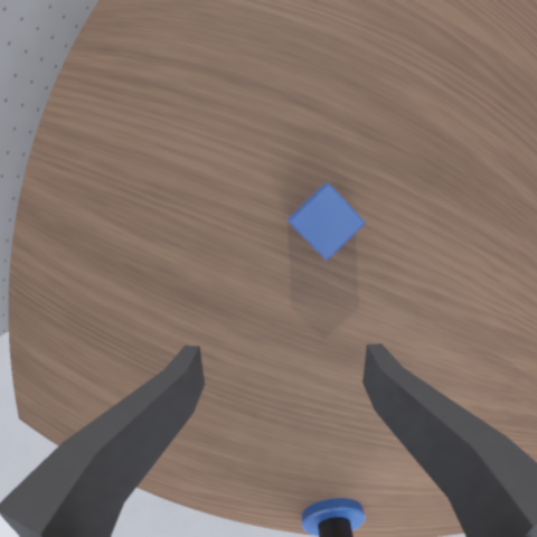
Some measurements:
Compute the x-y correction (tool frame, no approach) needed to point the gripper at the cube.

It needs 3.0 centimeters right and 5.3 centimeters up.

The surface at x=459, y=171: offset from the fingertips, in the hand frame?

I'd say 16.1 centimeters right, 10.1 centimeters up and 13.9 centimeters forward.

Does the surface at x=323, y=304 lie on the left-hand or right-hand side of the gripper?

right

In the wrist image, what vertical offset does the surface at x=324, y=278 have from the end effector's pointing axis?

Move 0.3 centimeters up.

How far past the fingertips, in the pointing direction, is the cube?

Roughly 10.1 centimeters ahead of the tips.

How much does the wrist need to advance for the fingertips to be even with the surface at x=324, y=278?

About 14.0 centimeters.

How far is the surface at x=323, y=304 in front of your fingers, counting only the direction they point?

14.0 centimeters forward.

